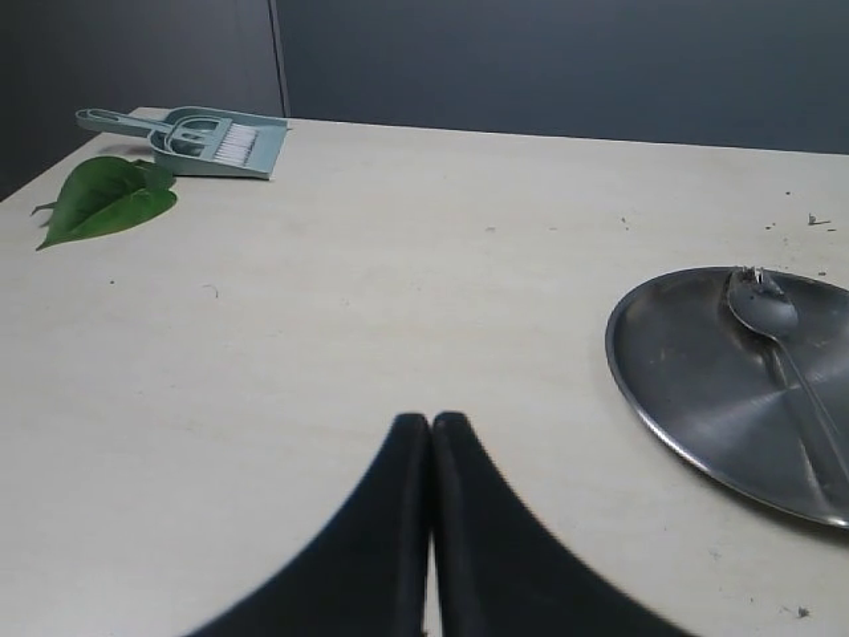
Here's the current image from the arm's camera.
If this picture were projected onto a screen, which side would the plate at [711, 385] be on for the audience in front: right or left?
right
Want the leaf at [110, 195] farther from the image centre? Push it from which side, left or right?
right
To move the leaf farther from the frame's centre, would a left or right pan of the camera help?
right
